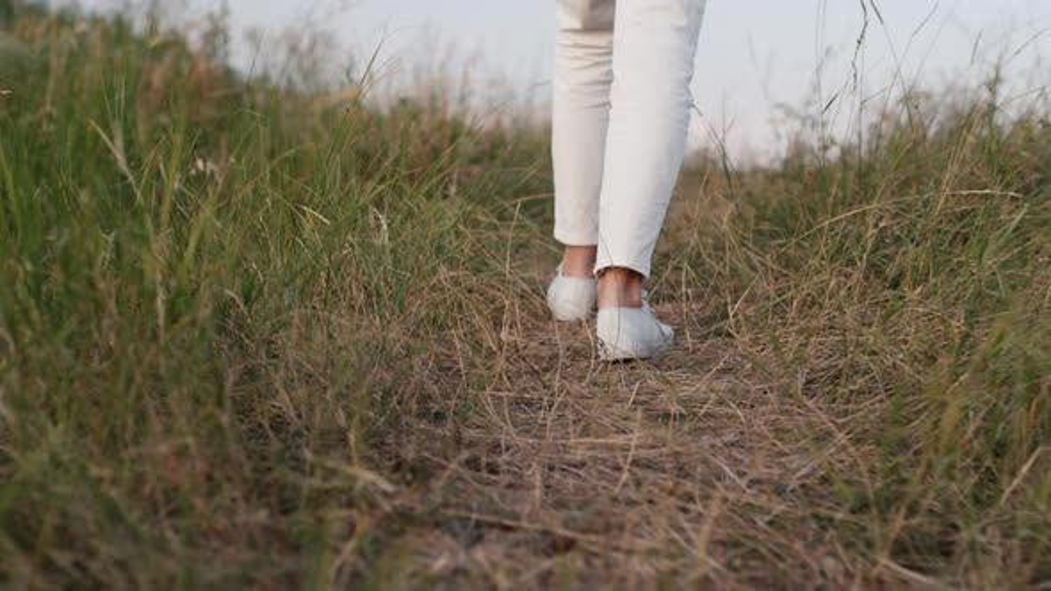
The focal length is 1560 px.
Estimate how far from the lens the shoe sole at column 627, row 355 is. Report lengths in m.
2.30 m
